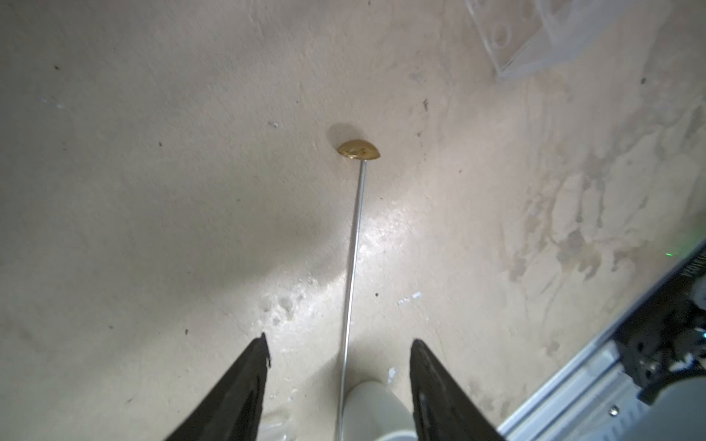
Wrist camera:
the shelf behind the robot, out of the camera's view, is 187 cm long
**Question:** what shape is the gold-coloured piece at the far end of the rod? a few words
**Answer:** like a small flattened dome

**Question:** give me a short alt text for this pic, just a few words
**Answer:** gripper above a thin rod with a gold-coloured tip

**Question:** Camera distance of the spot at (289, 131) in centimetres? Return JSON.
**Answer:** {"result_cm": 11.3}

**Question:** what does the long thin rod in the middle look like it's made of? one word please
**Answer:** metal

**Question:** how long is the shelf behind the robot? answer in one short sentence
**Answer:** the shelf behind the robot is 187 cm long.

